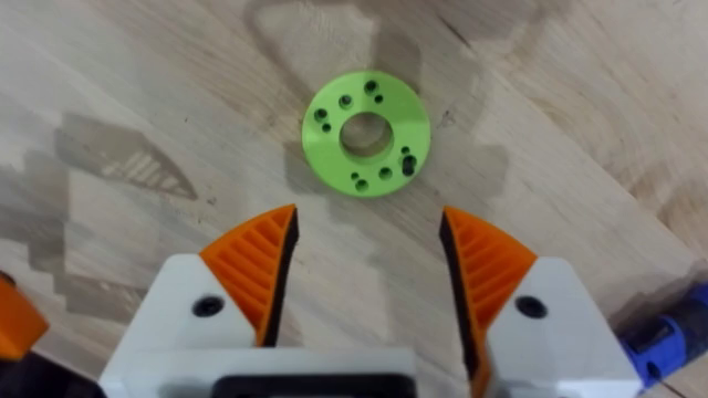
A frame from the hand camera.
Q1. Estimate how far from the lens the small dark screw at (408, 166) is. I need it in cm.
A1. about 28.4 centimeters

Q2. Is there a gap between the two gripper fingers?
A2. Yes, the two fingers are held apart.

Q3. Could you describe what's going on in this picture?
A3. A gripper with two orange ribbed fingers on white mounts is open above a pale wooden surface. A lime-green ring with a large central hole and several smaller holes lies just beyond the fingertips. A blue and black object is partly visible at the right edge, and something orange and black shows at the left edge.

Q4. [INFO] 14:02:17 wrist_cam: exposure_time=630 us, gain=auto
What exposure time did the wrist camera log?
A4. The logged exposure time was 630 us.

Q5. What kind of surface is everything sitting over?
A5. A pale wooden surface

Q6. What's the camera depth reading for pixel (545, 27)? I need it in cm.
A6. about 26.7 centimeters

